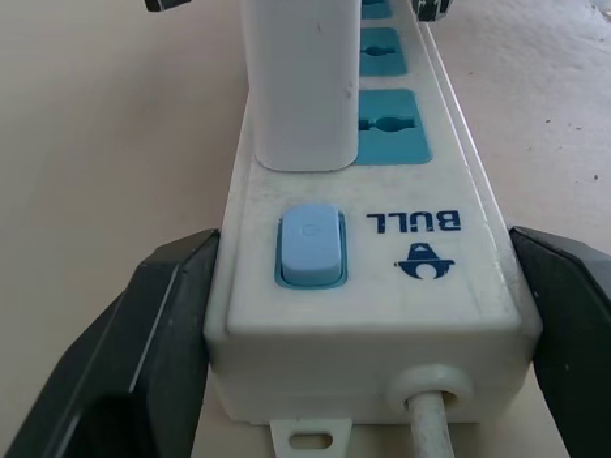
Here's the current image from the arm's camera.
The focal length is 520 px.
So which is further, the spot at pixel 289,379 or the spot at pixel 577,41? The spot at pixel 577,41
How far is it from the spot at pixel 199,346 over to the switch at pixel 312,247? 1.0 inches
For this image, is the camera closer to the spot at pixel 334,120 or not, when compared with the spot at pixel 197,394? Yes or no? No
Can you estimate how far the spot at pixel 555,332 is from the spot at pixel 334,120? 2.3 inches
Work out how far the switch at pixel 312,247 is from the camera's viewpoint. 3.7 inches
What depth does the camera see the spot at pixel 199,346 at? 3.4 inches
I want to know how far the spot at pixel 256,448 is from the camera. 4.1 inches
Range to the spot at pixel 555,332? 3.3 inches
